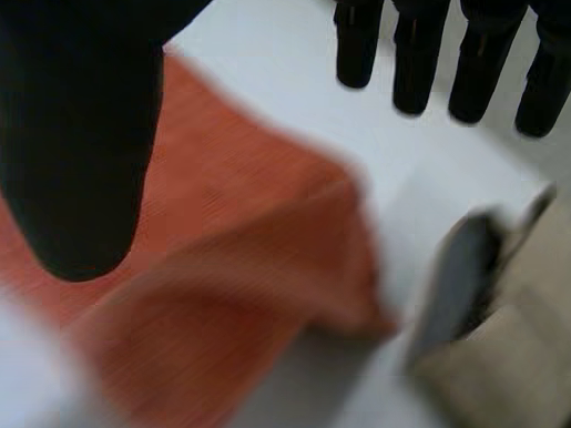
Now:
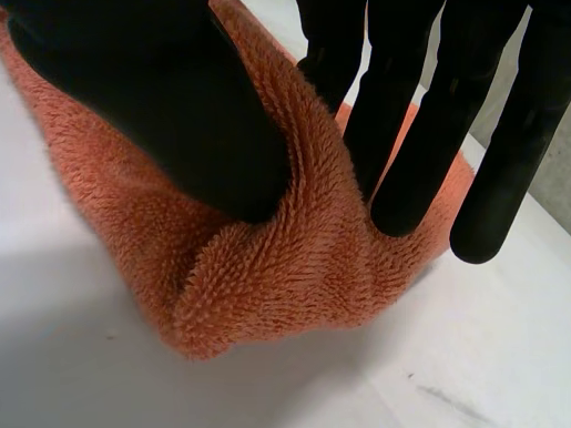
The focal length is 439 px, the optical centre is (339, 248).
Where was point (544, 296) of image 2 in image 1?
[289, 88]
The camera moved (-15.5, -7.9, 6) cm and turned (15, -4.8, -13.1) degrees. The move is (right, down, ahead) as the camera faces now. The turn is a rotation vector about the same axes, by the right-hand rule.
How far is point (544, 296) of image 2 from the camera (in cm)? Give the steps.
In image 1: (289, 88)
Lens distortion: small
Without the rotation = (289, 88) rotated by (-15, 4.8, 13.1) degrees = (350, 206)
Parallax in x = 350 - 544 = -194 px
Pixels from centre = 350 - 339 = 11 px
Depth = (focal length · move right - pixels from centre · move ahead) / parallax = (439 · (-15.5) - 11 · 6) / (-194) = (-6804.5 - 66) / (-194) = -6870.5 / (-194) = 35.4 cm
